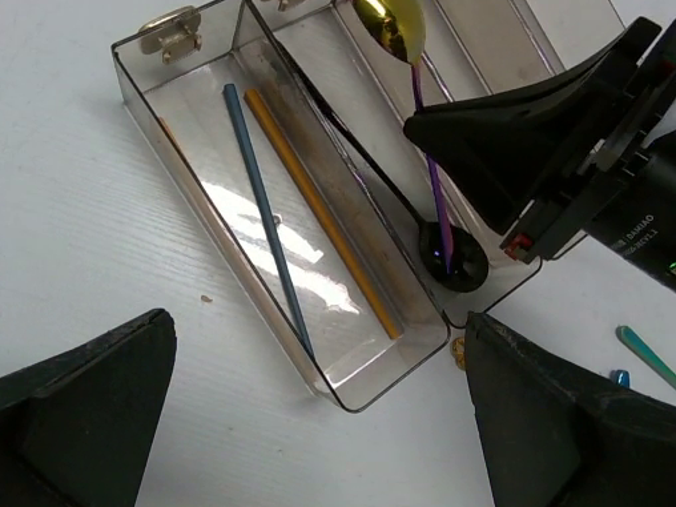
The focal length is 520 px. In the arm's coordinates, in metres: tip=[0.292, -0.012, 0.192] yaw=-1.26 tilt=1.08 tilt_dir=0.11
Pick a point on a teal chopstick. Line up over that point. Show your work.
Teal chopstick: pixel (662, 369)
Going straight down, the gripper lands at: (230, 336)
Error right in the picture ≈ 0.340 m
Error up in the picture ≈ -0.025 m
Picture right, in the arm's axes = (cos(yaw), sin(yaw)) = (cos(-1.26), sin(-1.26)) = (0.306, -0.952)
Picture up, in the arm's axes = (-sin(yaw), cos(yaw)) = (0.952, 0.306)
Move = error right × picture right + error up × picture up = 0.340 × (0.306, -0.952) + (-0.025) × (0.952, 0.306) = (0.080, -0.331) m
New position = tip + move = (0.292, -0.012) + (0.080, -0.331) = (0.372, -0.343) m
Length of the move = √(0.080² + (-0.331)²) = 0.341 m
Lined up to begin with (within 0.02 m)? 0.341 ≥ 0.02, so no
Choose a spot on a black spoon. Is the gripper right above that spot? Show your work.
Black spoon: pixel (459, 266)
Going straight down, the gripper lands at: (230, 336)
Error right in the picture ≈ 0.147 m
Error up in the picture ≈ 0.047 m
Picture right, in the arm's axes = (cos(yaw), sin(yaw)) = (cos(-1.26), sin(-1.26)) = (0.306, -0.952)
Picture up, in the arm's axes = (-sin(yaw), cos(yaw)) = (0.952, 0.306)
Move = error right × picture right + error up × picture up = 0.147 × (0.306, -0.952) + 0.047 × (0.952, 0.306) = (0.090, -0.126) m
New position = tip + move = (0.292, -0.012) + (0.090, -0.126) = (0.382, -0.138) m
Length of the move = √(0.090² + (-0.126)²) = 0.155 m
Lined up (within 0.02 m)? 0.155 ≥ 0.02, so no
